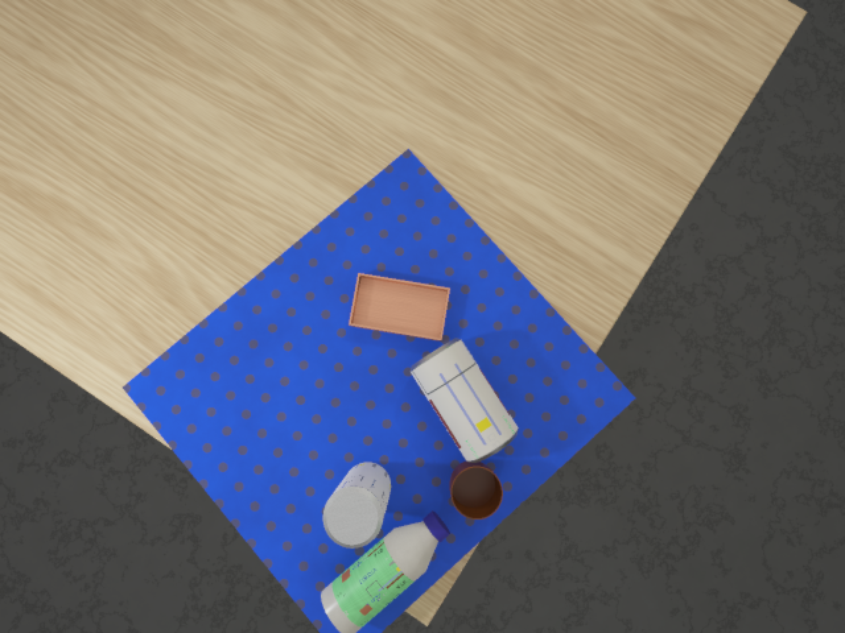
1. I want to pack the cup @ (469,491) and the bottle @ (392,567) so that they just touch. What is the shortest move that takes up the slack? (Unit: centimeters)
2.3
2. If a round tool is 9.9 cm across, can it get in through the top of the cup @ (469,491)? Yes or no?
No
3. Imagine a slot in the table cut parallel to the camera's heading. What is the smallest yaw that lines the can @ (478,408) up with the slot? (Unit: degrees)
34
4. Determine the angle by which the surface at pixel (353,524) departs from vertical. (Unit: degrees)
90
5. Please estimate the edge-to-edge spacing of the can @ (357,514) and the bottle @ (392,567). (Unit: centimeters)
2.4
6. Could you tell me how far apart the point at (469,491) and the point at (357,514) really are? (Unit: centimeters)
16.7
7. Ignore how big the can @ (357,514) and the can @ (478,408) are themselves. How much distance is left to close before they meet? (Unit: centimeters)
8.3
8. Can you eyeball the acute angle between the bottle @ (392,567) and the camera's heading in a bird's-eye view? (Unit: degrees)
49
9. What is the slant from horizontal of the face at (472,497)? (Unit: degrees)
0
